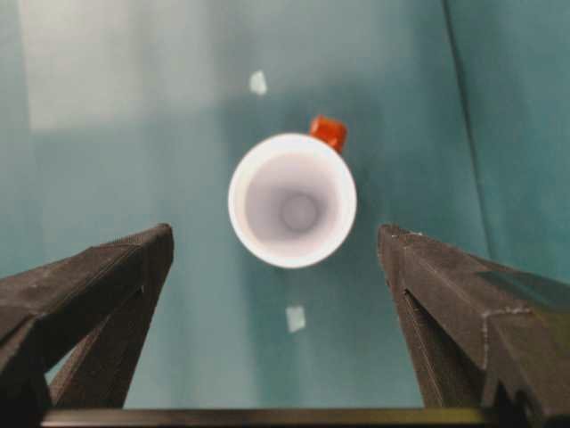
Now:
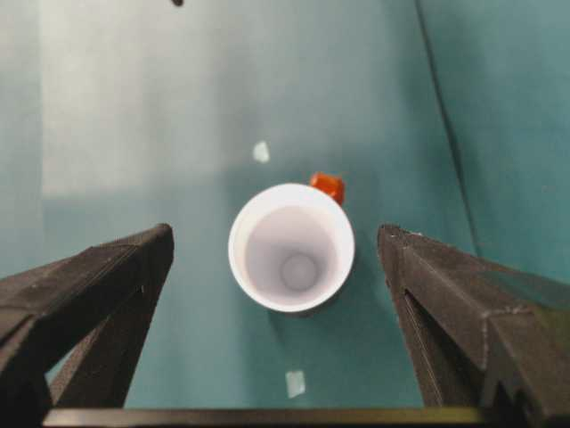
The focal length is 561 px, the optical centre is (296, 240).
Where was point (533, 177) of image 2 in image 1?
[540, 113]
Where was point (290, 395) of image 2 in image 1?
[291, 329]
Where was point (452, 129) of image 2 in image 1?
[460, 59]
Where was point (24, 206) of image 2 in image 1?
[13, 141]
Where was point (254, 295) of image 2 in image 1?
[254, 248]
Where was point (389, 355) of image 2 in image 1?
[387, 294]
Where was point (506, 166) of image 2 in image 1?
[514, 100]
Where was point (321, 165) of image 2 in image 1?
[320, 97]
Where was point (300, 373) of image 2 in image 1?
[300, 309]
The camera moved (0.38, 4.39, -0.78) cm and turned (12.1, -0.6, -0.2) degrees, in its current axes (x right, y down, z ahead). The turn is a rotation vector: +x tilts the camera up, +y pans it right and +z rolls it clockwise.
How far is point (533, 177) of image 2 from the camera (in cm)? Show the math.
Match in image 1: (540, 113)
Lens distortion: small
Without the rotation = (540, 113) rotated by (-12.1, 0.6, 0.2) degrees = (541, 234)
Disparity in y = 234 - 177 = 57 px
Pixels from centre = 234 - 240 = -6 px
Depth = (focal length · move down - pixels from centre · move ahead) / disparity = (561 · 4.39 - (-6) · (-0.78)) / 57 = (2462.79 - 4.68) / 57 = 2458.11 / 57 = 43.1 cm
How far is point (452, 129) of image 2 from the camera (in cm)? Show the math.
Match in image 1: (460, 59)
Lens distortion: small
Without the rotation = (460, 59) rotated by (-12.1, 0.6, 0.2) degrees = (460, 183)
Disparity in y = 183 - 129 = 54 px
Pixels from centre = 183 - 240 = -57 px
Depth = (focal length · move down - pixels from centre · move ahead) / disparity = (561 · 4.39 - (-57) · (-0.78)) / 54 = (2462.79 - 44.46) / 54 = 2418.33 / 54 = 44.8 cm
